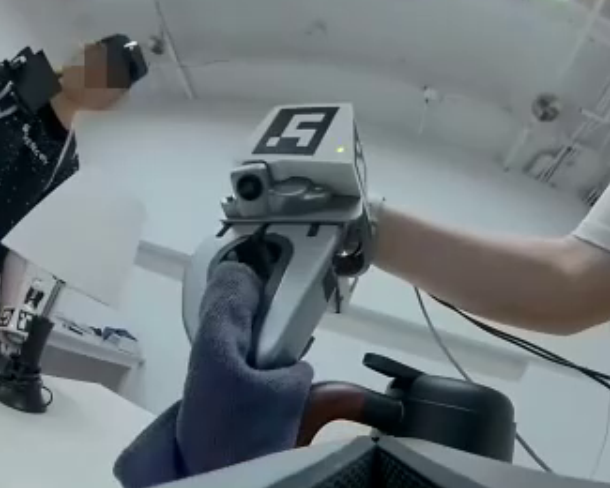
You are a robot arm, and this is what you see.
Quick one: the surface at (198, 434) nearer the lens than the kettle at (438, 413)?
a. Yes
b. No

a.

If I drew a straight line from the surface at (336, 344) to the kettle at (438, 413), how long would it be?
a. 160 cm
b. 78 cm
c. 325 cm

a.

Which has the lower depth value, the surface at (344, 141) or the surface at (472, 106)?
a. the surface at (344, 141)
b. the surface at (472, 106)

a.

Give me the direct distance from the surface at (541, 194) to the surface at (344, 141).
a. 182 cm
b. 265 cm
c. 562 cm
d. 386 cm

b.

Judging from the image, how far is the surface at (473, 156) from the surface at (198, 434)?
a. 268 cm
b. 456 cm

a.

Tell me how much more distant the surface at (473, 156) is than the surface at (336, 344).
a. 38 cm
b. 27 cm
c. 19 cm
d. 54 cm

d.

